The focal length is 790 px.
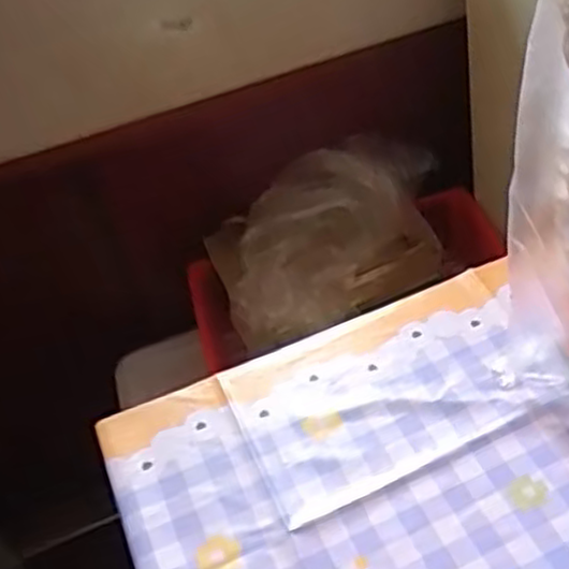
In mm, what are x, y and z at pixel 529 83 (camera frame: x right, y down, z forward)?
(176, -143, 554)

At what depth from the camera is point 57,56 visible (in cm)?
109.6

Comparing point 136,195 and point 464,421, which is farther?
point 136,195

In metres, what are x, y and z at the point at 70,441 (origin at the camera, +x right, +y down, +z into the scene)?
(-0.357, 0.272, 1.404)

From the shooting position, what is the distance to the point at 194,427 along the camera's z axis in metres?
0.728

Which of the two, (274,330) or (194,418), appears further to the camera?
(274,330)

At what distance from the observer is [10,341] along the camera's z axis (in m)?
1.271

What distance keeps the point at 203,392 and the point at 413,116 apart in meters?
0.648

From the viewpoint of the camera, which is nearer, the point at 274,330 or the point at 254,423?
the point at 254,423

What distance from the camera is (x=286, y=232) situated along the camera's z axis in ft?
3.512

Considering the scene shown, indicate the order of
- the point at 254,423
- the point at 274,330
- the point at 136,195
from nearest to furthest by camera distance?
1. the point at 254,423
2. the point at 274,330
3. the point at 136,195

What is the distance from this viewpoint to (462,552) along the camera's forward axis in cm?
59.5

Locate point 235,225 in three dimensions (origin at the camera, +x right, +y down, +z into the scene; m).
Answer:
(-0.067, -0.084, 1.201)

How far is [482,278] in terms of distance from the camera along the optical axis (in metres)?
0.811

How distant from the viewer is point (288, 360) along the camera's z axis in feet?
2.544

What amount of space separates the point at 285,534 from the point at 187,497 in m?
0.094

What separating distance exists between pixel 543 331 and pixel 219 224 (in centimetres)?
63.3

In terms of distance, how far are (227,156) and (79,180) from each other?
0.205 m

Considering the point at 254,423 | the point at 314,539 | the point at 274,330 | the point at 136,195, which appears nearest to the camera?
the point at 314,539

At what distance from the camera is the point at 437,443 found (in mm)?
672

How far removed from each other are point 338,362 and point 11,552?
3.079 ft

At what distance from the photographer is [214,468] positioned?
69.5 centimetres

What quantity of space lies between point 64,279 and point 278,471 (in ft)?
2.168
